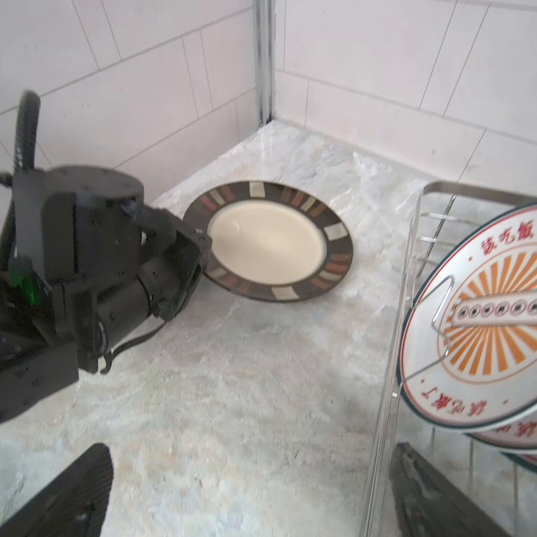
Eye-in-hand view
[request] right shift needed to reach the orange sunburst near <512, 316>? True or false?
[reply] True.
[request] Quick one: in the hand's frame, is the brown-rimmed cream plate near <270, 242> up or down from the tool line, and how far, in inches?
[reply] For the arm to point straight at the brown-rimmed cream plate near <270, 242>, its up/down shift in the gripper's frame is 2.0 in down.
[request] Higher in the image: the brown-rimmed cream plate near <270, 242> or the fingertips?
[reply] In the image, the brown-rimmed cream plate near <270, 242> appears higher than the fingertips.
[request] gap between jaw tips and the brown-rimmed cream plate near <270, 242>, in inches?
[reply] About 13.9 in from the brown-rimmed cream plate near <270, 242>.
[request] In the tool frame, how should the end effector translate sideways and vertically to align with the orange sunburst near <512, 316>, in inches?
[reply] In the gripper frame, pointing the fingers straight at the orange sunburst near <512, 316> calls for a shift of 8.0 in right and 1.2 in down.
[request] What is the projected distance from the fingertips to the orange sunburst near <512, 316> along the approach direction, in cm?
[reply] 12.7 cm forward.
